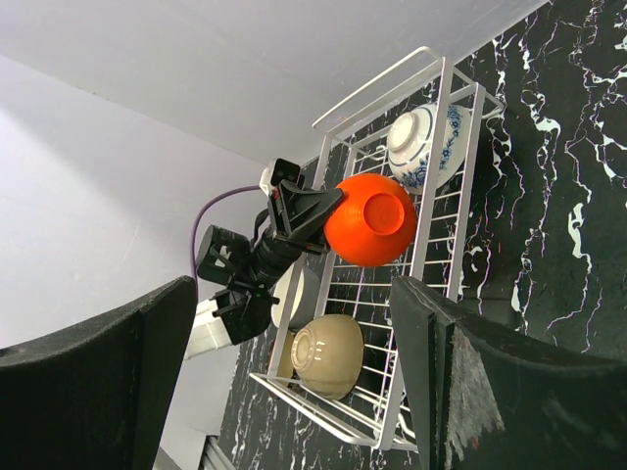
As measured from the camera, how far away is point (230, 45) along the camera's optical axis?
674 mm

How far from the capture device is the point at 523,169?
413 millimetres

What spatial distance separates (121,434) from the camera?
0.290 feet

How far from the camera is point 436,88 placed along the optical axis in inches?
23.52

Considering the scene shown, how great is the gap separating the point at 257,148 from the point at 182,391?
2.127ft

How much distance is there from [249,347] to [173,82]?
2.052ft

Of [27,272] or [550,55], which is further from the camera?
[27,272]

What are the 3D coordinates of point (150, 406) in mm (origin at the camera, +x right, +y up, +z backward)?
(-45, -46, -105)

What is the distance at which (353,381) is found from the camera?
0.474m

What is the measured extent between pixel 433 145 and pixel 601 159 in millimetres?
148

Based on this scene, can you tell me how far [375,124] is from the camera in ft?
2.402

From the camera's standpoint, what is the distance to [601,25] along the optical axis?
387 millimetres

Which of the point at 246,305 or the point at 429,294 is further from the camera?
the point at 246,305

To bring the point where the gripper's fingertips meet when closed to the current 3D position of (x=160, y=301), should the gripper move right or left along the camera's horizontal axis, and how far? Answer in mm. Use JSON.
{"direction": "left", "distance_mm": 37}

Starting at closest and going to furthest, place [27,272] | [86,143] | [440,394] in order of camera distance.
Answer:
[440,394] < [27,272] < [86,143]

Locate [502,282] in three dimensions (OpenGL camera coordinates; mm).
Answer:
(193, -45, -395)

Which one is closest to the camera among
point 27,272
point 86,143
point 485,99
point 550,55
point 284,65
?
point 550,55

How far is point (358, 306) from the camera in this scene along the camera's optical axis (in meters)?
0.599

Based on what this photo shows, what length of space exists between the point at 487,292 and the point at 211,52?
0.621 m

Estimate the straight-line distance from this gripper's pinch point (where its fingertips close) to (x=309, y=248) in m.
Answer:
0.319

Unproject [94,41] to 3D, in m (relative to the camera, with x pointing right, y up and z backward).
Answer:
(-0.430, 0.386, -0.746)

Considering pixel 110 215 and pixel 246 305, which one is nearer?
pixel 246 305

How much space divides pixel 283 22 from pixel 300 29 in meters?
0.028

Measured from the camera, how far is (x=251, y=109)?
84.8 cm

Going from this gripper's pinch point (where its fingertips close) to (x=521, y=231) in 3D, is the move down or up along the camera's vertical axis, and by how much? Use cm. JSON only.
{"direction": "up", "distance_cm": 2.4}

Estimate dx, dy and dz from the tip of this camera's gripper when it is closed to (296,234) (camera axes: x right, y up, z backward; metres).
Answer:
(-0.013, 0.021, -0.297)

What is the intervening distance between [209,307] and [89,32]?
59.5 centimetres
